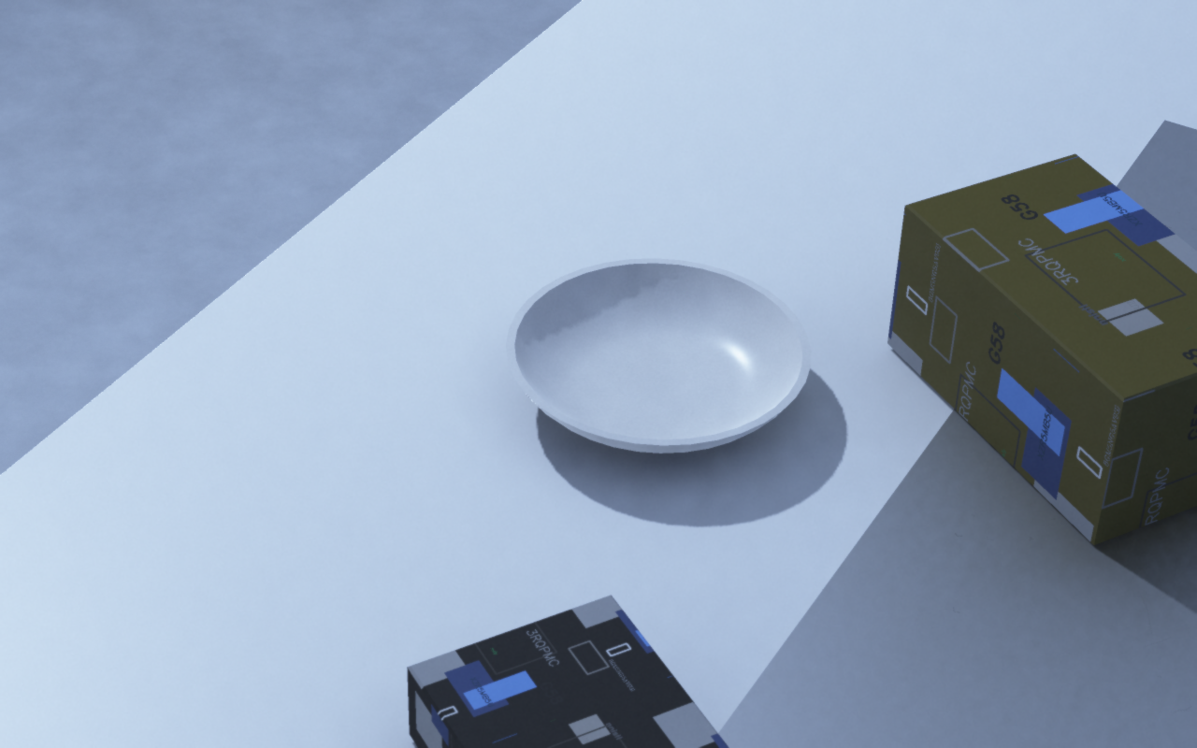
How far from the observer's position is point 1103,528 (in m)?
0.781

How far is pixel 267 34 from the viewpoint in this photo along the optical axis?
94.93 inches

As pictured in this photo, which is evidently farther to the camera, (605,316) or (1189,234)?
(1189,234)

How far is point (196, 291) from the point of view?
2071 millimetres

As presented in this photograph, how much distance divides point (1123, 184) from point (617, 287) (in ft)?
0.729

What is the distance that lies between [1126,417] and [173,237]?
1489mm

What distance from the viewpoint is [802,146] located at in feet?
3.181

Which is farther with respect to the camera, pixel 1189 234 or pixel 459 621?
pixel 1189 234

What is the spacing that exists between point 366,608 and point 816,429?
17.4cm

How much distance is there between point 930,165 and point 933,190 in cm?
1.7

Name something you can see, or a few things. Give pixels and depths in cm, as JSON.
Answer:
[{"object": "bowl", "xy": [658, 354], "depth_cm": 85.3}]

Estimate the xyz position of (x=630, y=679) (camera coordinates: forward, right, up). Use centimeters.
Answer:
(69.1, 0.9, -8.7)

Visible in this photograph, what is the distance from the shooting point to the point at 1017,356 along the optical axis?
79.2cm

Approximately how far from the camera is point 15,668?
0.730m

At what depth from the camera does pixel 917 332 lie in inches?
33.25

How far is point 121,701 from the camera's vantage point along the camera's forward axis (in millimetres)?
721

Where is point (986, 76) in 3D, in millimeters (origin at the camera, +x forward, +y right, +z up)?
(1016, 163, 125)

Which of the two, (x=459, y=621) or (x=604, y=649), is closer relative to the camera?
(x=604, y=649)
